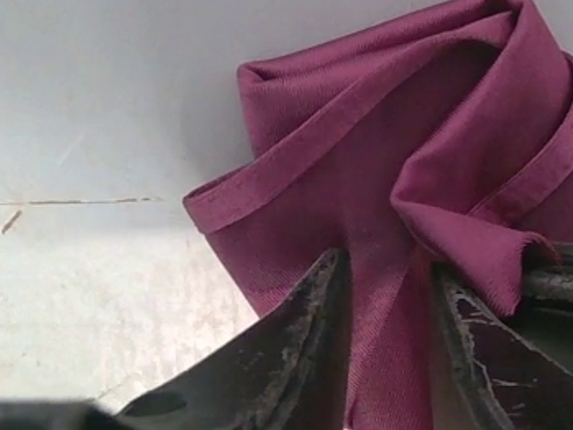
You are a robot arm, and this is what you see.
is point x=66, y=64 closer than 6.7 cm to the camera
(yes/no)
No
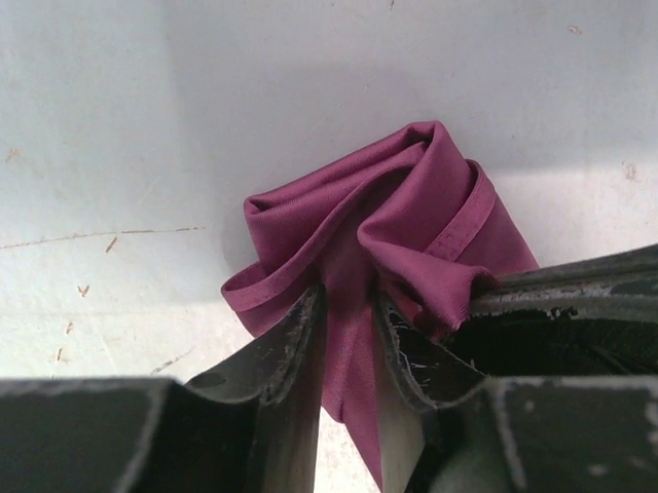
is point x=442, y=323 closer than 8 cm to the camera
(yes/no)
No
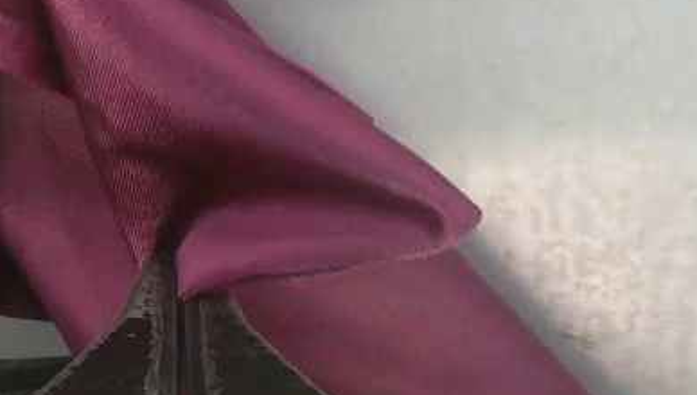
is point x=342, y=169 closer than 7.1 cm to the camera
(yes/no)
No
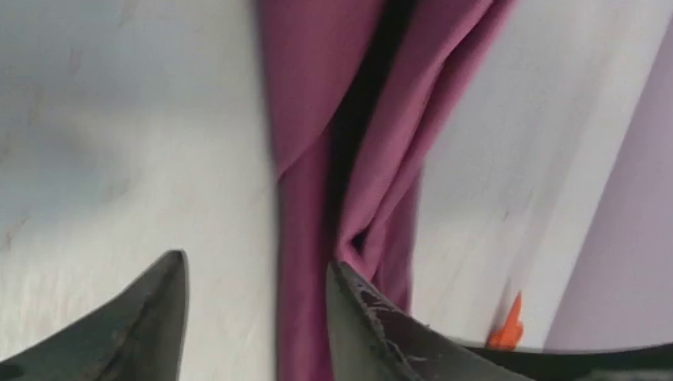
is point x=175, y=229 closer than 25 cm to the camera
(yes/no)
Yes
